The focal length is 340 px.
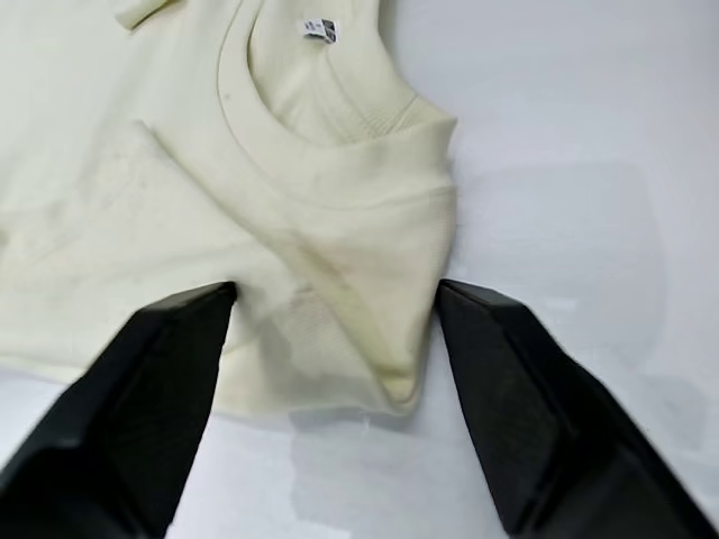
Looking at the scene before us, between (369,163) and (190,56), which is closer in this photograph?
(369,163)

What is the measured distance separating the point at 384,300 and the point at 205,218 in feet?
0.23

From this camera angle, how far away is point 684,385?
79mm

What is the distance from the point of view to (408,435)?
3.74 inches

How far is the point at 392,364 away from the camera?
0.09 m

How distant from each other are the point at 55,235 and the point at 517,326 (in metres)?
0.18

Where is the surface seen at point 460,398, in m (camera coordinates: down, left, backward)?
(0.026, -0.024, -0.079)

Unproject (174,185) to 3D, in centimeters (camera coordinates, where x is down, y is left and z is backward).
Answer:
(-3.7, 6.8, -12.7)

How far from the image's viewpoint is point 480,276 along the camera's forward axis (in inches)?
3.93

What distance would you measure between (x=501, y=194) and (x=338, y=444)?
0.291 ft

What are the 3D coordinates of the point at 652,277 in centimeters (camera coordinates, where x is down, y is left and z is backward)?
(-0.2, -7.4, -8.6)

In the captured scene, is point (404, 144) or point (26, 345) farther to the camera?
point (26, 345)

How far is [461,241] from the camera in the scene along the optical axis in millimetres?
104

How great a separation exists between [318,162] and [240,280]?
4.3cm

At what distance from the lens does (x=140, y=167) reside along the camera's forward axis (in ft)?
0.44

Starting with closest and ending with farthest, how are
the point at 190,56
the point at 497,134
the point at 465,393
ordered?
1. the point at 465,393
2. the point at 497,134
3. the point at 190,56

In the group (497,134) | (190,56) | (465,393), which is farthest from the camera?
(190,56)

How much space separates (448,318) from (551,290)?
3.2 cm

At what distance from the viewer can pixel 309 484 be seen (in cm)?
9.9

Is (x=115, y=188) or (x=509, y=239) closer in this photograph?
(x=509, y=239)

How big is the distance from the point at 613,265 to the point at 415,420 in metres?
0.07

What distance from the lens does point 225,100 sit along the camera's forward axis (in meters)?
0.13

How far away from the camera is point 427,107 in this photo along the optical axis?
10.1cm
